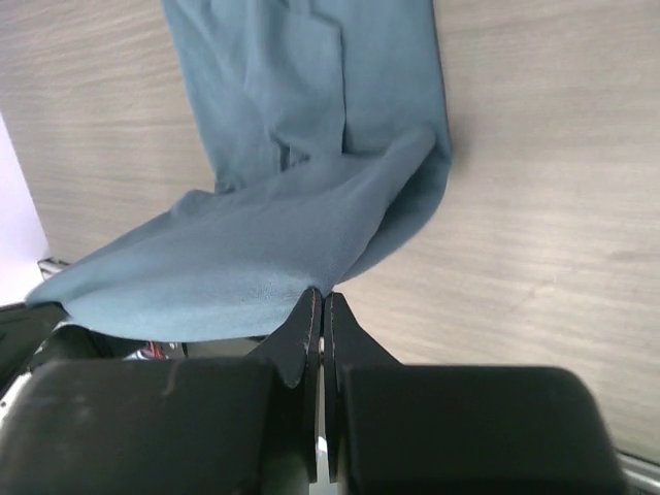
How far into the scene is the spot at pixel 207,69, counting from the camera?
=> 35 cm
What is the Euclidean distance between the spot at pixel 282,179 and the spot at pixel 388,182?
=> 12 cm
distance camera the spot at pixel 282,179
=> 32 cm
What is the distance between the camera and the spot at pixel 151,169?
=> 46 cm
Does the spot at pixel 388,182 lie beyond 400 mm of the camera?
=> no
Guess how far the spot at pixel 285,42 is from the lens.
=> 31 cm
